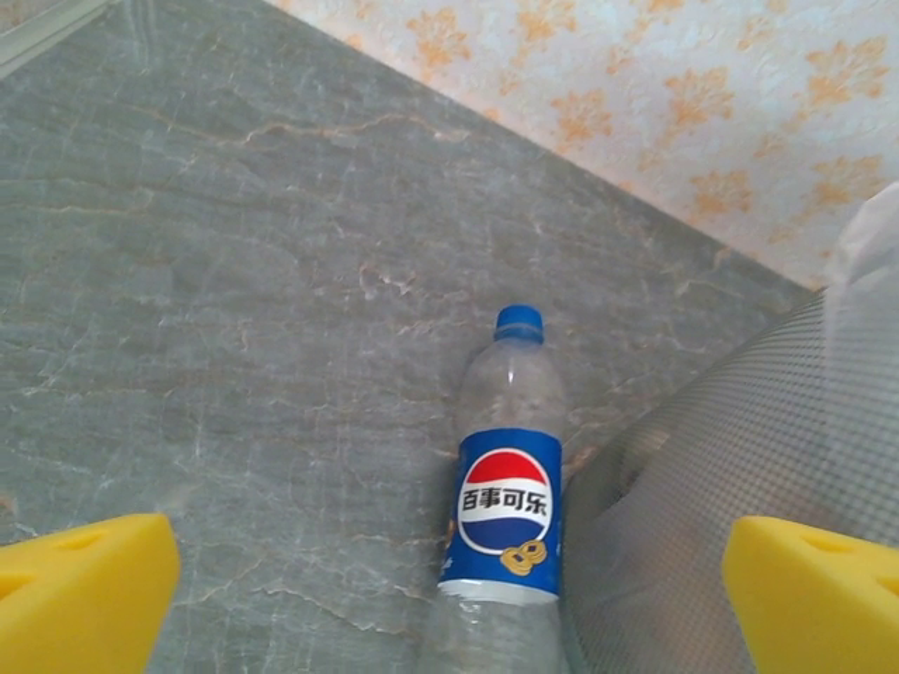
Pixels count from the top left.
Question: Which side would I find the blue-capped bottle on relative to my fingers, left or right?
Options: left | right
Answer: right

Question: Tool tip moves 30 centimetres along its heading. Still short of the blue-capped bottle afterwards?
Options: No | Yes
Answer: No

